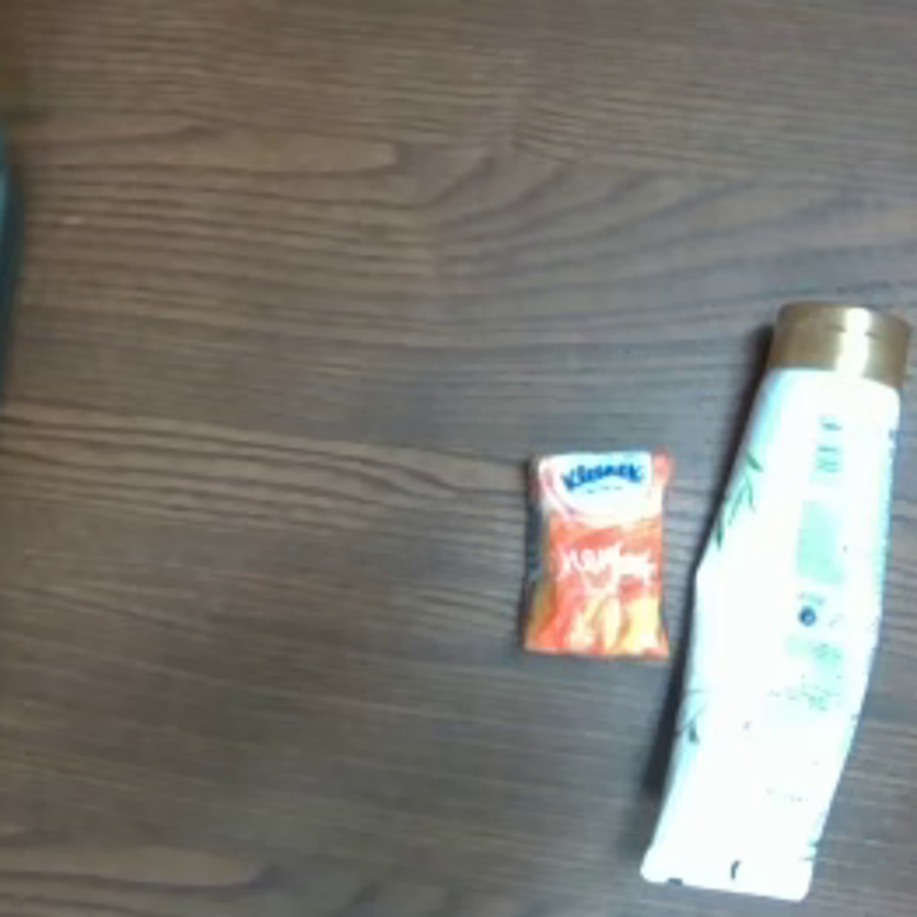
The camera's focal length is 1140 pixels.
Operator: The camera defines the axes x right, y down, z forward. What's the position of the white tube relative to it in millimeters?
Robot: (109, 47, 396)
